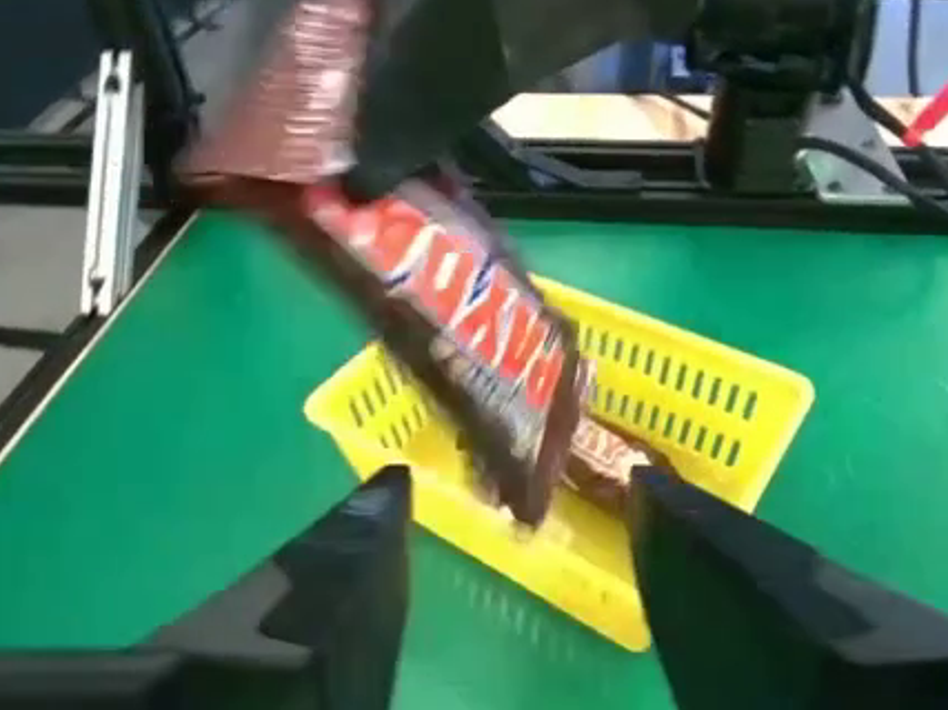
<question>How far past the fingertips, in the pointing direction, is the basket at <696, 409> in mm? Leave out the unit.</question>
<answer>158</answer>
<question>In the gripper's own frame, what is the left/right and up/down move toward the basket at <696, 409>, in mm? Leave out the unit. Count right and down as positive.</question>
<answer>76, 50</answer>
